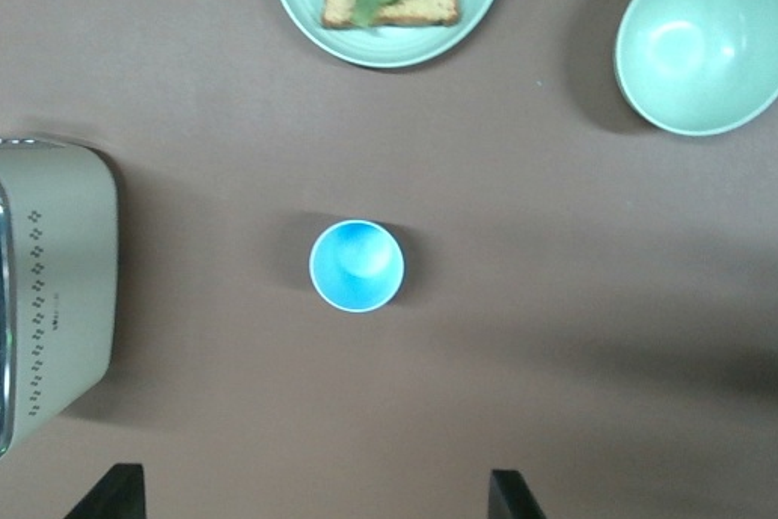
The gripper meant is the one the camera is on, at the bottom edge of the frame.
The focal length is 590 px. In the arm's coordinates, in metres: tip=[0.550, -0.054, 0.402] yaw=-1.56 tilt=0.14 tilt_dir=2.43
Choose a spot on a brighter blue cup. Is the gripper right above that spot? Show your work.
Brighter blue cup: at (356, 264)
Where the gripper would land: (381, 265)
Gap right in the image ≈ -0.025 m
Gap up in the image ≈ 0.000 m
Image right, in the arm's axes = (cos(yaw), sin(yaw)) = (cos(-1.56), sin(-1.56)) = (0.011, -1.000)
Image up, in the arm's axes = (-sin(yaw), cos(yaw)) = (1.000, 0.011)
Move = gap right · image right + gap up · image up = -0.025 · (0.011, -1.000) + 0.000 · (1.000, 0.011) = (0.000, 0.025) m
New position = tip + move = (0.550, -0.054) + (0.000, 0.025) = (0.550, -0.029) m
Distance to move = √(0.000² + 0.025²) = 0.025 m
Lined up (within 0.02 m)? 0.025 ≥ 0.02, so no
